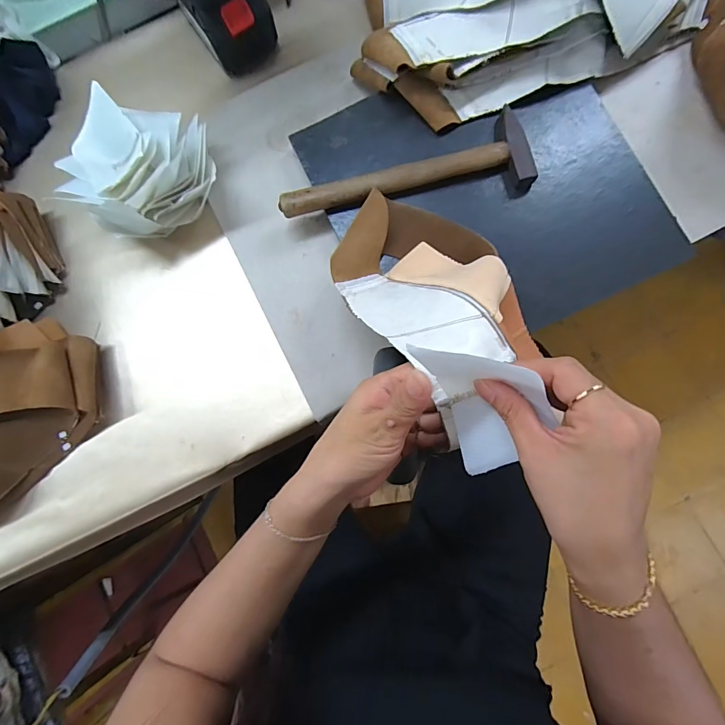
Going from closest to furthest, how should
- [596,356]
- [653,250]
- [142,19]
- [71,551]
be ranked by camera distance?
[653,250] → [71,551] → [142,19] → [596,356]

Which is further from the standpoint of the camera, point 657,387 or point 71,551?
point 657,387

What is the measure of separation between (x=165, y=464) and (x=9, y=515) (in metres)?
0.165

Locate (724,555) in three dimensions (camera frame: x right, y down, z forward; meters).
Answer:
(0.915, 0.489, 0.998)

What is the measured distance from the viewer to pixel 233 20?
16.18 inches

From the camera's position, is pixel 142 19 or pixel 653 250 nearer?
pixel 653 250

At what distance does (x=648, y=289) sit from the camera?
41.44 inches

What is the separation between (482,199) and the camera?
0.403 meters

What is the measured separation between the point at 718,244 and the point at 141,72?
50.94 inches

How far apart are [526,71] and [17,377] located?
1.978ft

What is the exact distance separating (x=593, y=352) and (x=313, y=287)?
0.965 m

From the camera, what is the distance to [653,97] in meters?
0.428

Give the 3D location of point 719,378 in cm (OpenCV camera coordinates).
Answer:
(97.3, 4.4, 107.6)

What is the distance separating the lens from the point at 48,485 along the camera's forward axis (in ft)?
1.357

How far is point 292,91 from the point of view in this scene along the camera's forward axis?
0.456 m

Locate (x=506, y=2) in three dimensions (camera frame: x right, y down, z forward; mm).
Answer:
(136, -340, 373)

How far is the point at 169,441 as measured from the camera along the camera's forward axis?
1.345 ft

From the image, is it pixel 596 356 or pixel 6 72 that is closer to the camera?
pixel 6 72

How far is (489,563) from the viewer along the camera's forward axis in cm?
45.7

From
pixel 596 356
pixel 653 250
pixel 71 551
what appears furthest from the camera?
pixel 596 356

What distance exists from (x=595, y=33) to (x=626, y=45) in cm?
3.3

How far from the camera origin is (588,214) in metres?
0.395

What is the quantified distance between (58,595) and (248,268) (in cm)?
64.3
